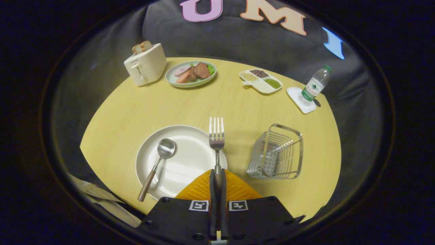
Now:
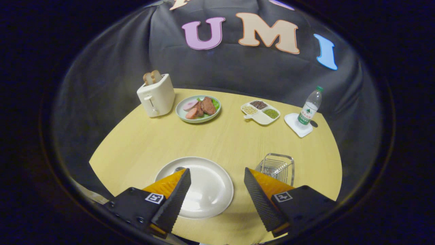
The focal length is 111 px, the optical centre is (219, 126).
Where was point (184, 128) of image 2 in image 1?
[174, 93]
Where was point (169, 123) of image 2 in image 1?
[157, 89]
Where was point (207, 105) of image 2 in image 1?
[201, 70]
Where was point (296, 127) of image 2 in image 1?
[299, 101]
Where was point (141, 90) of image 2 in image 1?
[128, 60]
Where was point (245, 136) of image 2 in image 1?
[243, 103]
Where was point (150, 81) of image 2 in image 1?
[139, 50]
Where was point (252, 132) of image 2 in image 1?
[251, 100]
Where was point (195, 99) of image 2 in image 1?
[188, 65]
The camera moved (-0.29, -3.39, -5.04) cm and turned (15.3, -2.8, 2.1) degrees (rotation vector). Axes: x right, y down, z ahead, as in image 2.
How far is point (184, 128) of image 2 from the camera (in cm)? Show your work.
Same point in image 1: (174, 93)
Lens distortion: too large to triangulate
Estimated depth: about 43.3 cm
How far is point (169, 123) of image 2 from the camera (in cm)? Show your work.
Same point in image 1: (157, 89)
Lens distortion: too large to triangulate
Estimated depth: about 45.8 cm
